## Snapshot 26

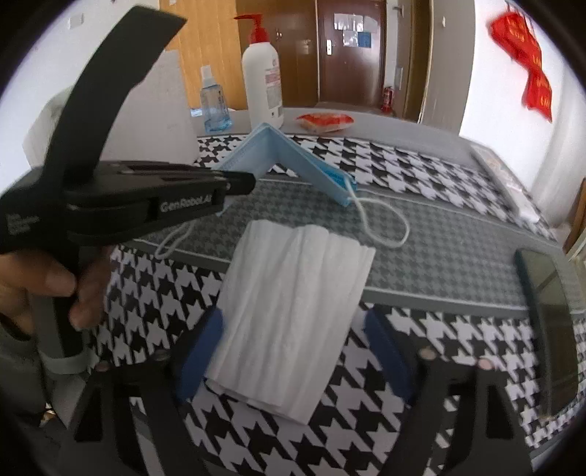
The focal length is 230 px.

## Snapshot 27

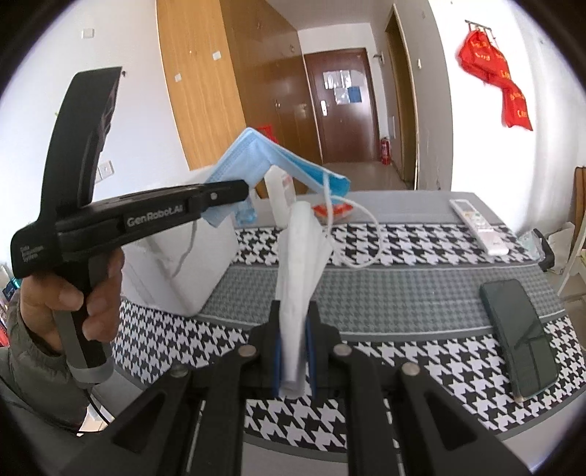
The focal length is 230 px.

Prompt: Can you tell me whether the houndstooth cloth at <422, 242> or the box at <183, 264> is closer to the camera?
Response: the box

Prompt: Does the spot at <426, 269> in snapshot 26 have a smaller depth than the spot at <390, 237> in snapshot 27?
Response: yes

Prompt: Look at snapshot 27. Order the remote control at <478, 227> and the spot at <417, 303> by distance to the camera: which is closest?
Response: the spot at <417, 303>

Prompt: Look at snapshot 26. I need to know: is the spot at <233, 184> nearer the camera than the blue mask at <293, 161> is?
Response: yes

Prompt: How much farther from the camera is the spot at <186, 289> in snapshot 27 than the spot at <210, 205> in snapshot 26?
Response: 0.159 m

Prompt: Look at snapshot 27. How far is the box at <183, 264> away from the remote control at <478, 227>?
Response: 0.458 m

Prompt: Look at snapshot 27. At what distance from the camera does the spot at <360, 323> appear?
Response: 0.227 m

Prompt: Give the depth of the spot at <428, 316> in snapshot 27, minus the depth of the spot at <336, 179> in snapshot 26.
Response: 0.035 m

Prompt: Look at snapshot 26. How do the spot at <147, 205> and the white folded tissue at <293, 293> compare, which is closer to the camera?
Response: the spot at <147, 205>

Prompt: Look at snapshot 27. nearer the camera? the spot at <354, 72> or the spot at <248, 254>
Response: the spot at <248, 254>

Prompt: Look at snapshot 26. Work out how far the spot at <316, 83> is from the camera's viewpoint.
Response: 2.818 m

